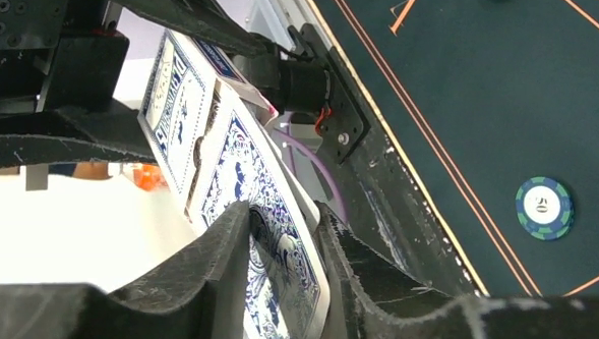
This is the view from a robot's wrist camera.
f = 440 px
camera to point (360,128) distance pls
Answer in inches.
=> Around 20 inches.
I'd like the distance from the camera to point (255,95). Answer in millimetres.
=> It's 167 millimetres away.
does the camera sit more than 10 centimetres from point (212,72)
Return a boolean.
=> True
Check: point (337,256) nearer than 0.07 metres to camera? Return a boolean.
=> False
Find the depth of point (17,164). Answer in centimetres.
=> Maybe 20 centimetres.
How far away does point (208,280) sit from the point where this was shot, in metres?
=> Looks like 0.08 metres.
